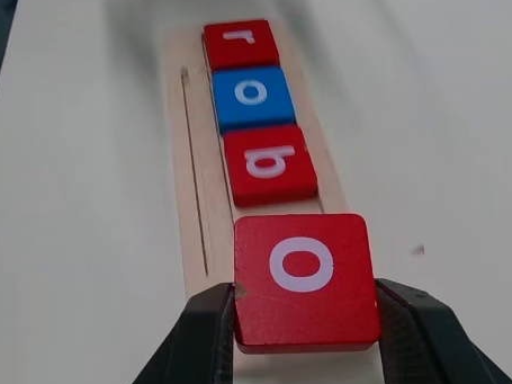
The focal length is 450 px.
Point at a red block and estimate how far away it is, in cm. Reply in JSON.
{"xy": [305, 298], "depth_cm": 9.4}
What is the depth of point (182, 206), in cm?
16.4
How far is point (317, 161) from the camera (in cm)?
17.4
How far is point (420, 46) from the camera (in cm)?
21.6
